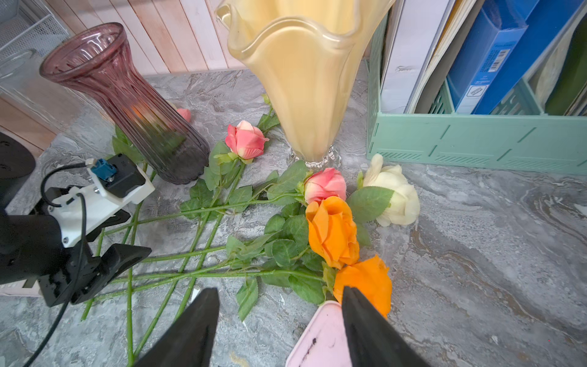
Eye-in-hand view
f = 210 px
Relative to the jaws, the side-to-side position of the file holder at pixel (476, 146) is 25.1 centimetres right.
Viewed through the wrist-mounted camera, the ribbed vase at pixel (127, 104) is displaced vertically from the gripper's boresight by 5.2 centimetres up.
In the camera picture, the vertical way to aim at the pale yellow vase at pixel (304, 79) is up.
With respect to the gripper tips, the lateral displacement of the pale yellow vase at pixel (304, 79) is 1.8 centimetres right.
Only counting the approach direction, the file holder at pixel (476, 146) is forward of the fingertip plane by 19.6 centimetres.
